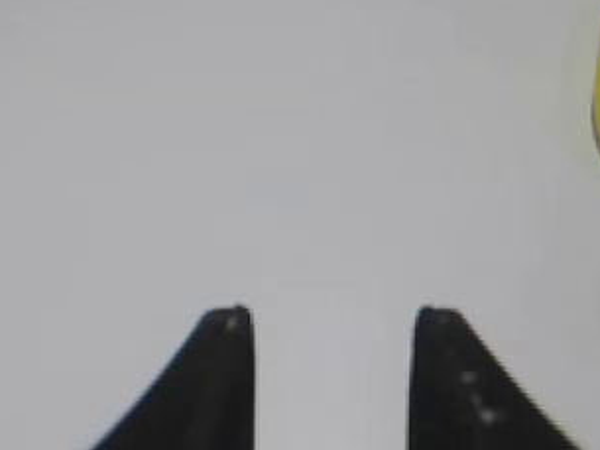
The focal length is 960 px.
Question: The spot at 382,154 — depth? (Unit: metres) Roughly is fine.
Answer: 0.39 metres.

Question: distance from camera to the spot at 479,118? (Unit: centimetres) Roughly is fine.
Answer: 39 centimetres.

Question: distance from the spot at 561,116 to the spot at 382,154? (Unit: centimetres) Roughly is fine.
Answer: 8 centimetres.

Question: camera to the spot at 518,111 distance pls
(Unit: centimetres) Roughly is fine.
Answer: 40 centimetres.

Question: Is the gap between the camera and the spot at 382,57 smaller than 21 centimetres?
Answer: Nope.

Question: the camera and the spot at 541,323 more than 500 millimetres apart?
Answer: Nope.

